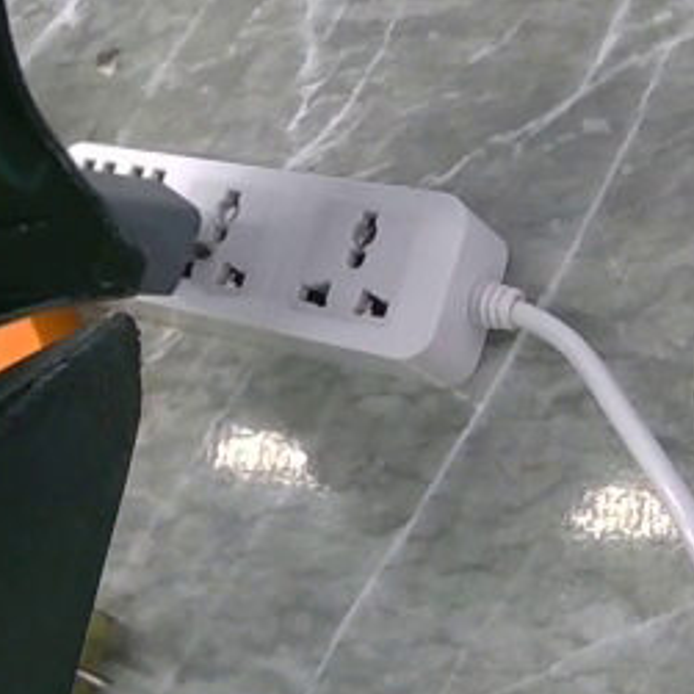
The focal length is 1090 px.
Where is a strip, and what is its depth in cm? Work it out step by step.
Location: (330, 258)
Opposite edges: (257, 327), (298, 172)
Size in pixels = √((298 − 257)² + (327 − 172)²) = 160 px
Actual size ≈ 4.8 cm
Depth = focal length × actual size / size in pixels = 1090 × 4.8 / 160 = 32.7 cm
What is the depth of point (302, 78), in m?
0.38
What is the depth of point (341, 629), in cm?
29.9
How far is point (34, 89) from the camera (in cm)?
43.6
